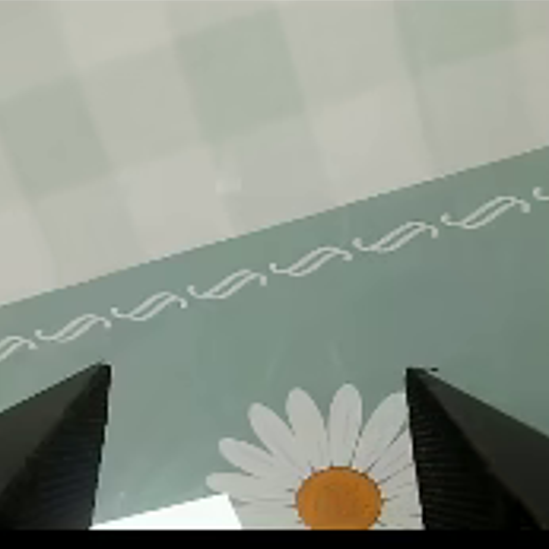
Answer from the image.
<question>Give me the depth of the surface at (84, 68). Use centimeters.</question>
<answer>About 27.8 centimeters.</answer>
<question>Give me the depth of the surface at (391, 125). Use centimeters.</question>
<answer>About 27.8 centimeters.</answer>
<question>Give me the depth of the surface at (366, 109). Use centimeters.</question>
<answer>About 27.7 centimeters.</answer>
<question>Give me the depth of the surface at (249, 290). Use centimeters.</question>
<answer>About 30.5 centimeters.</answer>
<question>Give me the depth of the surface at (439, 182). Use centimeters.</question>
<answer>About 28.5 centimeters.</answer>
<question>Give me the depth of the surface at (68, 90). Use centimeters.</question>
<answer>About 28.1 centimeters.</answer>
